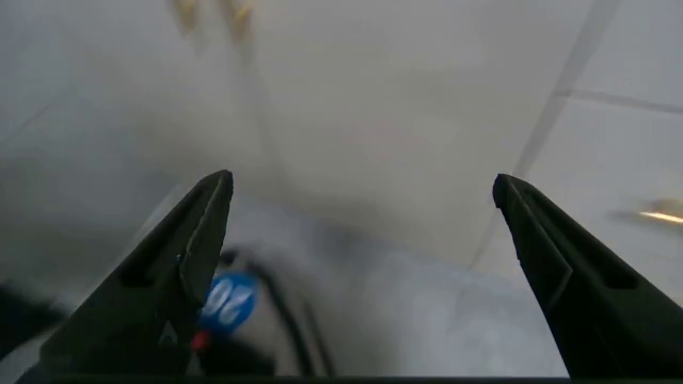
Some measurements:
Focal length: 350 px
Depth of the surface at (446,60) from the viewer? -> 0.330 m
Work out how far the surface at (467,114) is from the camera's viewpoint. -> 0.372 m
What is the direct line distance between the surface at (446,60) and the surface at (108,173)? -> 0.829 m
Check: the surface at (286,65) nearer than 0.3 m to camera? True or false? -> False
